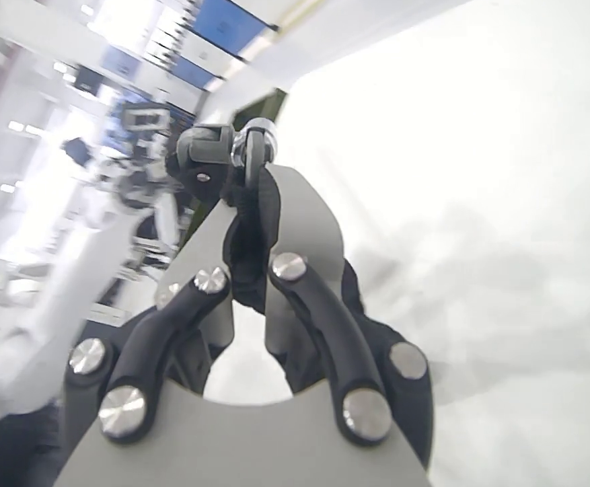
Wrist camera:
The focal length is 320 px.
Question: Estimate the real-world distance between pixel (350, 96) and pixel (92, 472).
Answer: Roughly 51cm in a straight line.

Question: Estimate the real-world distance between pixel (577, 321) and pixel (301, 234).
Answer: Roughly 20cm in a straight line.

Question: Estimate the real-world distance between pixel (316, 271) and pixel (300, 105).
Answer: Roughly 58cm in a straight line.

